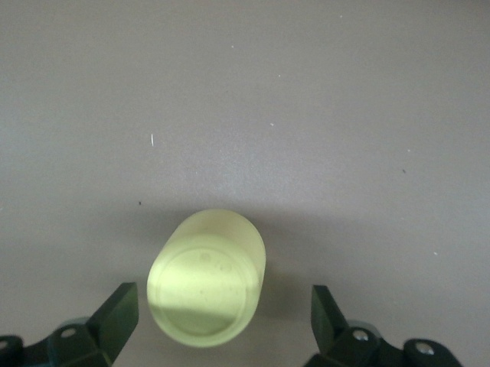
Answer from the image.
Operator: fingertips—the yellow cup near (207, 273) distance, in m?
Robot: About 0.035 metres.
